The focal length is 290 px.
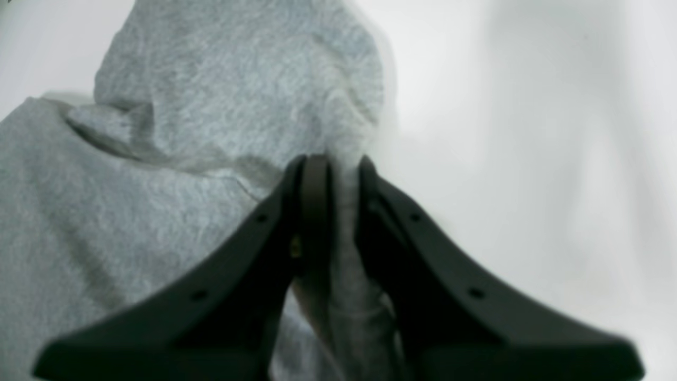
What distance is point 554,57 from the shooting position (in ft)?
0.328

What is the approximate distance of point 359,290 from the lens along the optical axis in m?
0.091

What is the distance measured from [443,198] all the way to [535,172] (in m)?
0.031

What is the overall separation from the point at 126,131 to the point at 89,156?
0.102 feet

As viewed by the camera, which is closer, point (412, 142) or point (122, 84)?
point (412, 142)

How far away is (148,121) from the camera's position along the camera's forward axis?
0.162 metres

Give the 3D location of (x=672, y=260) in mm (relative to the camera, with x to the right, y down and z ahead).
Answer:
(97, 20, 82)

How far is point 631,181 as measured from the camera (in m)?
0.088

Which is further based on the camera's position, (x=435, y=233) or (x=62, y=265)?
(x=62, y=265)

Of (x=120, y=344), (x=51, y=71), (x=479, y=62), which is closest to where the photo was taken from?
(x=120, y=344)

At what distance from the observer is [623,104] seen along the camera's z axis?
0.092 m

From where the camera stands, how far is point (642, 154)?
0.088 meters

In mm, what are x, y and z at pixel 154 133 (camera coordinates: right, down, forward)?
(-102, -32, 160)

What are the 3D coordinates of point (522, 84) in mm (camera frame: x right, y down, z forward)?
(65, -38, 102)

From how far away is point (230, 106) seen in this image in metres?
0.146

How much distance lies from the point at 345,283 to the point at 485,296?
0.046 m

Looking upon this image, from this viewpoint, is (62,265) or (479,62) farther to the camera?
(62,265)

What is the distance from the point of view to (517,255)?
0.310 ft

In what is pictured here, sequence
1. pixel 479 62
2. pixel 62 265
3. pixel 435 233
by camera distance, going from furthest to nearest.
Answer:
pixel 62 265 > pixel 479 62 > pixel 435 233

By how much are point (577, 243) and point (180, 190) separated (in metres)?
0.163

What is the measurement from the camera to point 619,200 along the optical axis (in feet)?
0.291

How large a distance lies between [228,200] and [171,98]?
7.7 centimetres
